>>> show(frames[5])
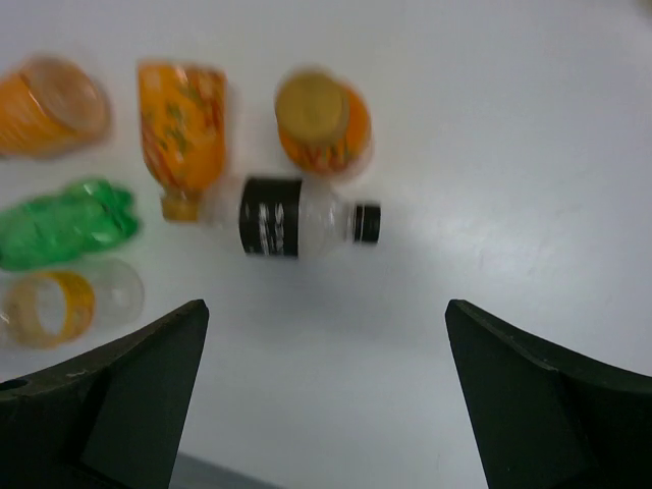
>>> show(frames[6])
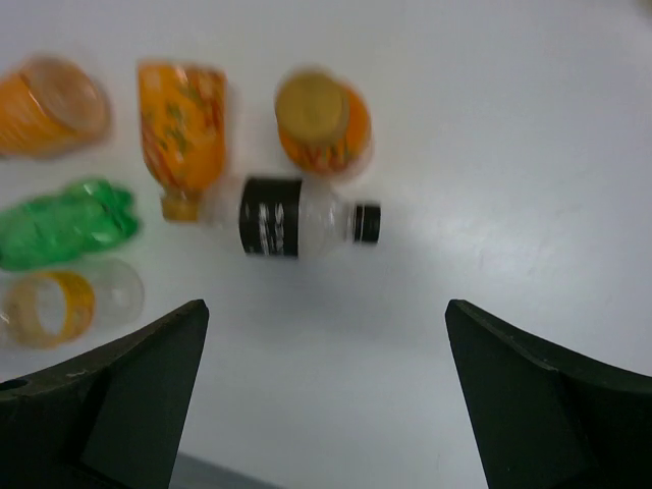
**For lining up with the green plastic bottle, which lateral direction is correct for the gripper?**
Left

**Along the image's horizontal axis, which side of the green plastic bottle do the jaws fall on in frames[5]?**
Right

